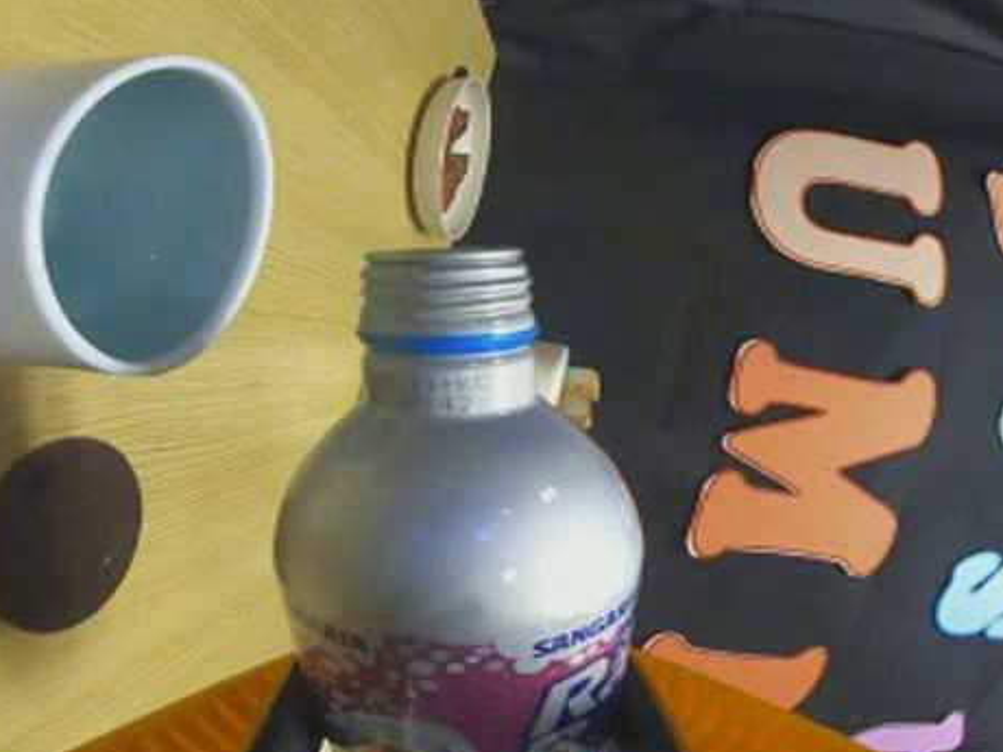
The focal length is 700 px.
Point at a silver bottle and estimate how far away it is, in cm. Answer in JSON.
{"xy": [454, 528], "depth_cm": 10.2}
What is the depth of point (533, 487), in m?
0.11
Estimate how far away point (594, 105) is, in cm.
102.5
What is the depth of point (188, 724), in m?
0.11
